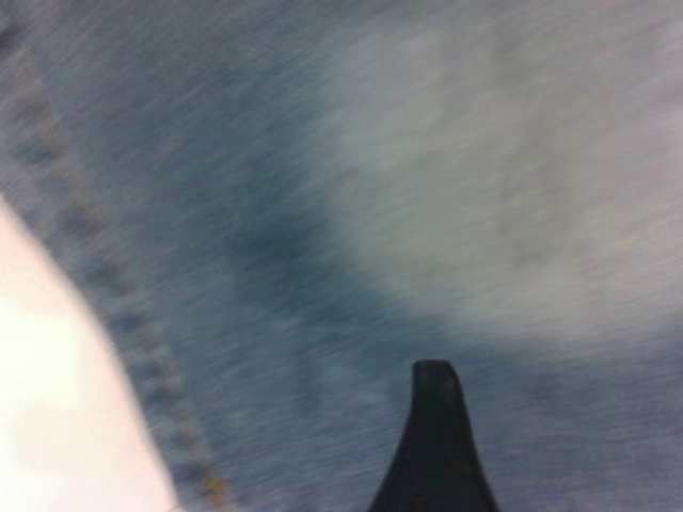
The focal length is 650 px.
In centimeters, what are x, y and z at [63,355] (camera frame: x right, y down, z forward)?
(-9.2, 3.0, 21.3)

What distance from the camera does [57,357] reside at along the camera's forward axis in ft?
0.702

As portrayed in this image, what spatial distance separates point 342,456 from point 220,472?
0.133 feet

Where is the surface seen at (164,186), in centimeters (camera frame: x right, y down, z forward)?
(-5.0, -2.1, 17.9)

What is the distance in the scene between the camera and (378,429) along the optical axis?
7.54 inches

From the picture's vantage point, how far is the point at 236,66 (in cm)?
16.6

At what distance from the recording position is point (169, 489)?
0.228 metres

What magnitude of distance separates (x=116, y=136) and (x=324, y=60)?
6.0 cm

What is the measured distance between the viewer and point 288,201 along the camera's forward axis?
17.7cm

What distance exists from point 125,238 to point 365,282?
0.070m

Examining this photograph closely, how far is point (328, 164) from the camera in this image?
6.80 inches

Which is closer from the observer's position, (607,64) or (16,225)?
(607,64)

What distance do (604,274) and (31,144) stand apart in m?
0.159

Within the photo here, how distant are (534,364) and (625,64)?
0.264 feet

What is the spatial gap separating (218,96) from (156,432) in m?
0.108

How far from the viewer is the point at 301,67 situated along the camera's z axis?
0.540ft

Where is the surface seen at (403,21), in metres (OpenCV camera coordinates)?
(0.013, -0.059, 0.160)

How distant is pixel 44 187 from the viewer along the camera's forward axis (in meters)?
0.188

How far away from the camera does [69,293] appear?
20.6 centimetres
